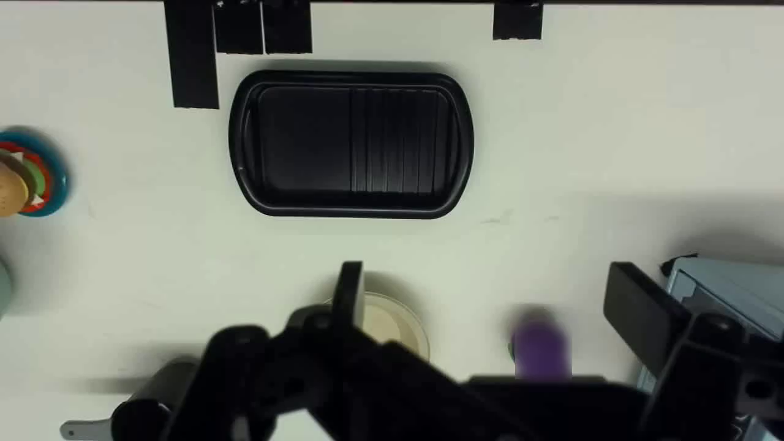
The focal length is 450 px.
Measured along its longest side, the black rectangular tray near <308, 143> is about 26.5 cm.
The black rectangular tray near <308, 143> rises 1.8 cm from the table.
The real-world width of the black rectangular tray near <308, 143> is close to 15.7 cm.
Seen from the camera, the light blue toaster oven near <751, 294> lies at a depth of 42.9 cm.
